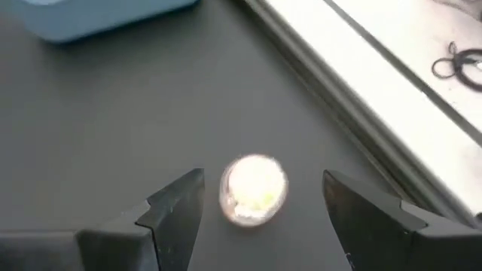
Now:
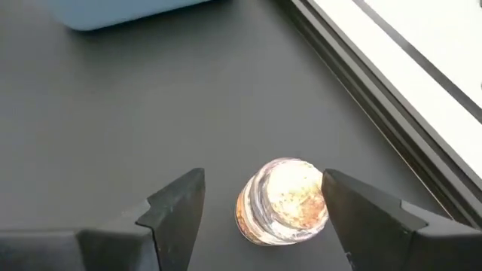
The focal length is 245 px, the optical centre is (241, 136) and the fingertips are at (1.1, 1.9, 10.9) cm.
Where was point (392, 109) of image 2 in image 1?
[348, 106]
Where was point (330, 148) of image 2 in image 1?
[297, 142]
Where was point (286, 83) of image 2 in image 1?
[254, 83]
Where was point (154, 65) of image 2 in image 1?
[130, 72]
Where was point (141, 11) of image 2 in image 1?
[115, 21]
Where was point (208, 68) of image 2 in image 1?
[181, 71]
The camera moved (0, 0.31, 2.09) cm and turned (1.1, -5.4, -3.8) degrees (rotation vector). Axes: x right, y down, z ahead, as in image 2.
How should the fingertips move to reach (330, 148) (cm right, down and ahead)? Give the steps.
In image 1: (297, 142)
Lens distortion: small
With the camera's turn undone = (297, 142) rotated by (-1.1, 5.4, 3.8) degrees = (321, 152)
Disparity in x = 321 - 330 = -9 px, too small to triangulate
Depth by eye ≈ 17.6 cm
Right of the camera = (x - centre x) · depth / focal length = (330 - 241) · 17.6 / 245 = 6.4 cm
Down from the camera = (y - centre y) · depth / focal length = (148 - 136) · 17.6 / 245 = 0.9 cm
Offset = (right, down, depth) - fingertips = (6.4, 0.9, 17.6) - (1.1, 1.9, 10.9) = (5.3, -1.0, 6.7) cm
Is that point where the fingertips would close? no
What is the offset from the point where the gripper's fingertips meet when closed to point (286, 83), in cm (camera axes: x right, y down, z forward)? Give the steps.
In image 1: (254, 83)
Lens distortion: small
With the camera's turn undone = (254, 83) rotated by (-1.1, 5.4, 3.8) degrees = (281, 89)
Disparity in y = 89 - 83 = 6 px, too small to triangulate
Depth by eye ≈ 20.0 cm
Right of the camera = (x - centre x) · depth / focal length = (286 - 241) · 20.0 / 245 = 3.7 cm
Down from the camera = (y - centre y) · depth / focal length = (83 - 136) · 20.0 / 245 = -4.3 cm
Offset = (right, down, depth) - fingertips = (3.7, -4.3, 20.0) - (1.1, 1.9, 10.9) = (2.6, -6.2, 9.1) cm
Is that point where the fingertips would close? no
